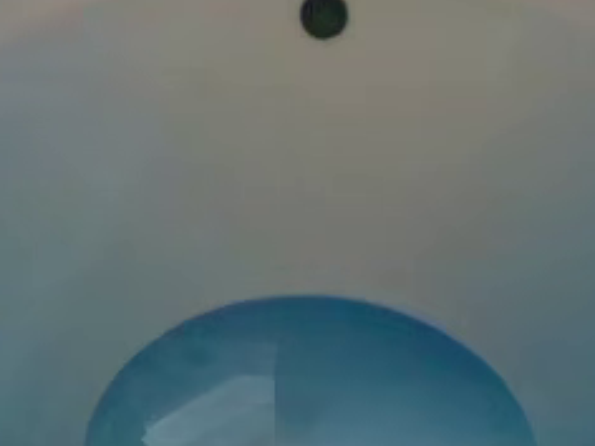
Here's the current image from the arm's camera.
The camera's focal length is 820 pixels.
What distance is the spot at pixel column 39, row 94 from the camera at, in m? 0.065 m
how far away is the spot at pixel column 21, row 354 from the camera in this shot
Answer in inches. 2.9 in
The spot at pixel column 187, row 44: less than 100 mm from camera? yes
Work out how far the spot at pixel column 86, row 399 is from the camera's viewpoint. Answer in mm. 74 mm
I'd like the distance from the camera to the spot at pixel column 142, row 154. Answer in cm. 6.6 cm
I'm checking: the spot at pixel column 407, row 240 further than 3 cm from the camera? yes
